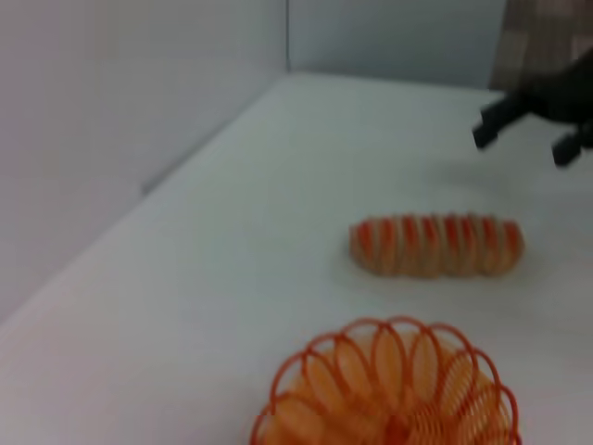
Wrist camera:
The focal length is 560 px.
Is the basket @ <397, 394> further away from the camera than the point at <235, 232>?
no

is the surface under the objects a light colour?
yes, it's a whitish surface.

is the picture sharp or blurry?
pretty blurry

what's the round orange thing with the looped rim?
a decorative basket

Depth to the point at <211, 247>, please. Answer in a sentence.
The range from the camera to the point at <211, 247> is 0.51 meters.

